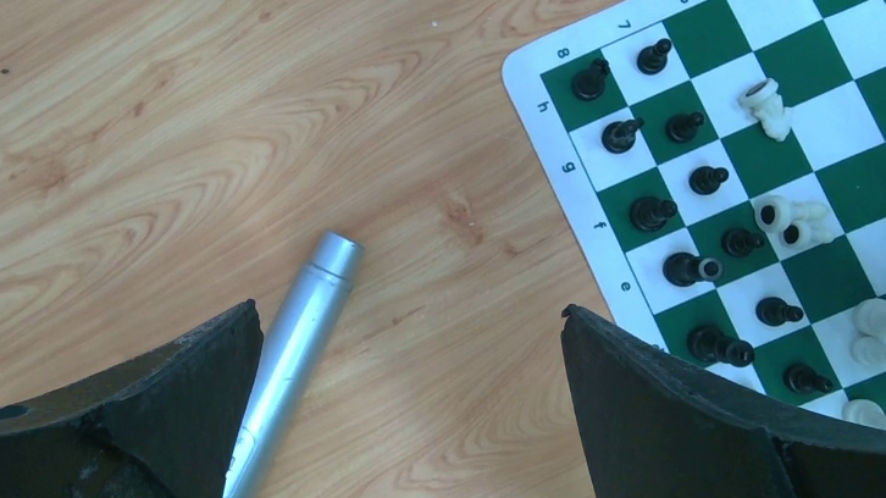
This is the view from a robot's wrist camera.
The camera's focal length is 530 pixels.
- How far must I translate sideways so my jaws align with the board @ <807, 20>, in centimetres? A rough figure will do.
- Just about 22 centimetres right.
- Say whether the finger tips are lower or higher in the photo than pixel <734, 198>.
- The finger tips are lower in the photo.
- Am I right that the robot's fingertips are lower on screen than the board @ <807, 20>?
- Yes.
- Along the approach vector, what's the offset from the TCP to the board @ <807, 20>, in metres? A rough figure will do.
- The board @ <807, 20>: 0.20 metres.
